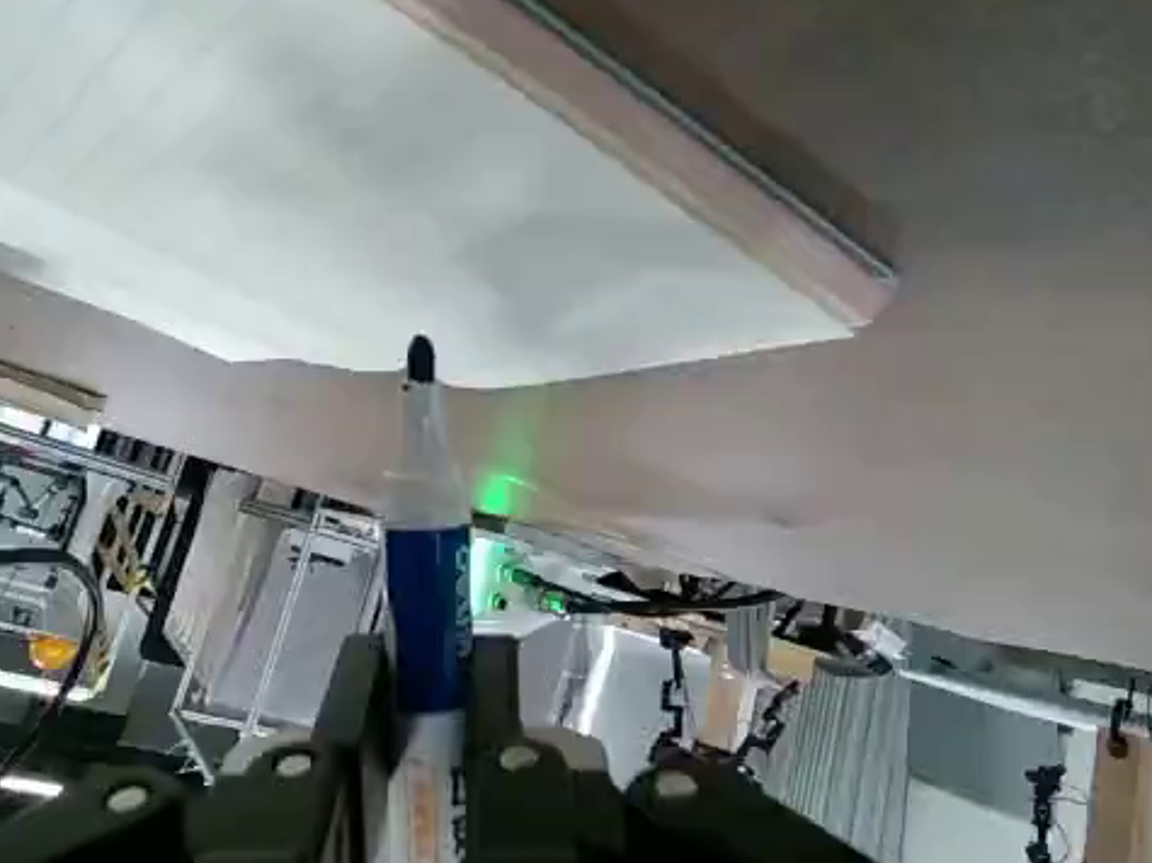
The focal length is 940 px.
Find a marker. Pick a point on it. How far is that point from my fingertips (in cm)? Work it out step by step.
Where the fingertips would meet: pixel (436, 672), depth: about 15.6 cm
Marker: pixel (428, 503), depth: about 14.2 cm
Ahead = object depth - fingertip depth = 14.2 - 15.6 = -1.4 cm
Right of the fingertips: about -0.1 cm
Down from the fingertips: about -3.0 cm
Straight-line distance = sqrt(ahead^2 + right^2 + down^2) = sqrt((-1.4)^2 + (-0.1)^2 + (-3.0)^2) = 3.3 cm
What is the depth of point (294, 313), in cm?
24.6
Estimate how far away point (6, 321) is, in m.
0.510
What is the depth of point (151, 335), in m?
0.421
